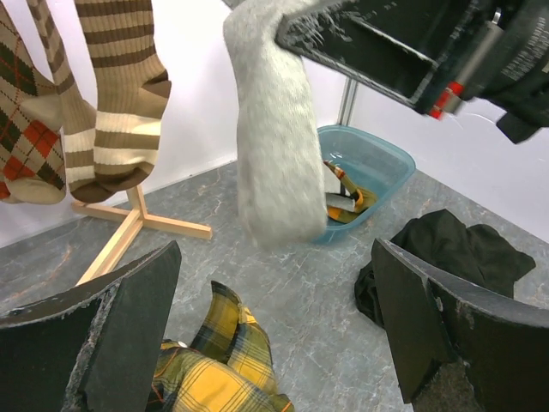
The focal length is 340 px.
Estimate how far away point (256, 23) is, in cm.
17.2
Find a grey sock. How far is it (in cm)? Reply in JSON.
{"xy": [274, 146], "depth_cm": 16.0}
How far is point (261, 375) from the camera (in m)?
0.406
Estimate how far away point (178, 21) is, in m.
0.579
